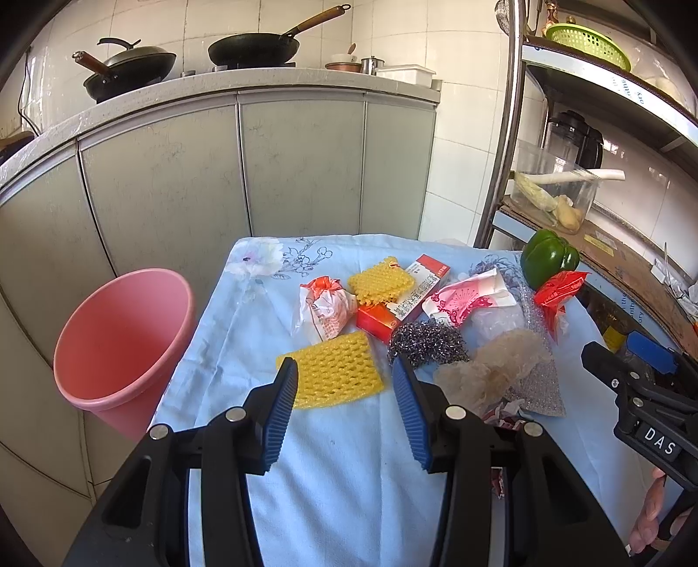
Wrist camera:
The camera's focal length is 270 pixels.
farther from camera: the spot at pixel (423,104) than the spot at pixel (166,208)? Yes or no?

Yes.

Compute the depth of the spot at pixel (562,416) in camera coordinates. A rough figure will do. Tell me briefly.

Looks like 17 cm.

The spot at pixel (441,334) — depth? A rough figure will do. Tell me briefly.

Around 20 cm.

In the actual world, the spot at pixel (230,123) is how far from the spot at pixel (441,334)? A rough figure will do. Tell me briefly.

The distance is about 61 cm.

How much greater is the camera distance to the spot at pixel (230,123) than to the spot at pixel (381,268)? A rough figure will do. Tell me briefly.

by 19 cm

